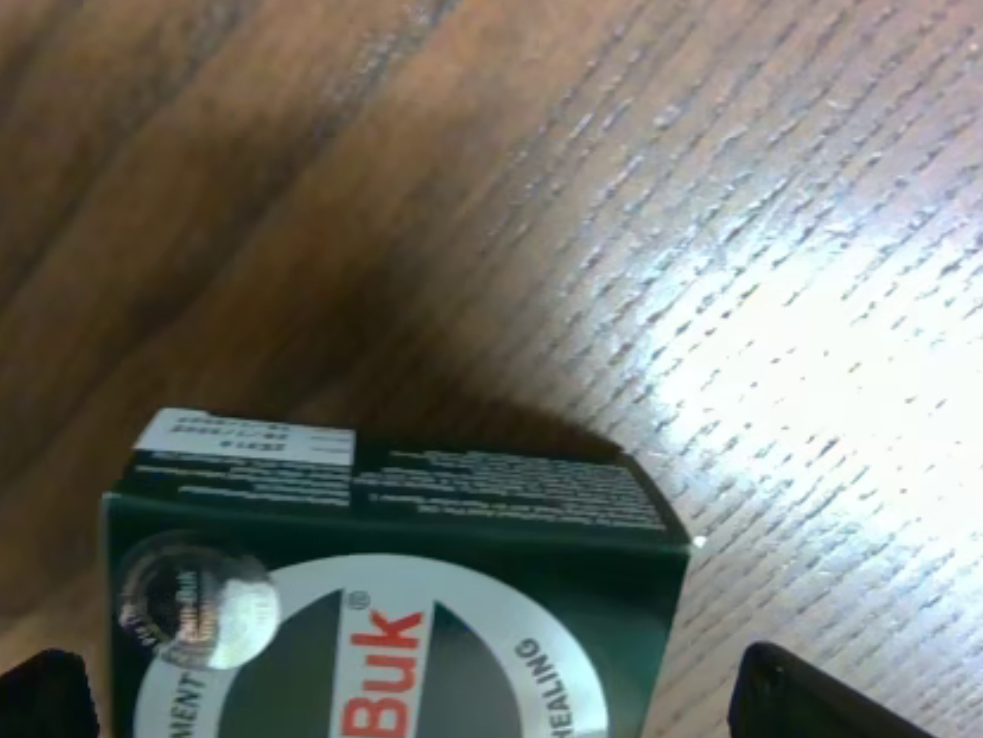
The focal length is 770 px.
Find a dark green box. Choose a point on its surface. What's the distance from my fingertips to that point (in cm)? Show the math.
Where the fingertips would meet: at (384, 685), depth ≈ 9.5 cm
Dark green box: at (468, 582), depth ≈ 8.3 cm
Forward = object depth − fingertip depth = 8.3 − 9.5 = -1.2 cm
Right of the fingertips ≈ 0.9 cm
Down from the fingertips ≈ -1.6 cm
Straight-line distance = √(forward² + right² + down²) = √((-1.2)² + 0.9² + (-1.6)²) = 2.2 cm
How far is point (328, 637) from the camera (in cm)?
8.5
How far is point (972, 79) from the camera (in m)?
0.09
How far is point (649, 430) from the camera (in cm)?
10.3
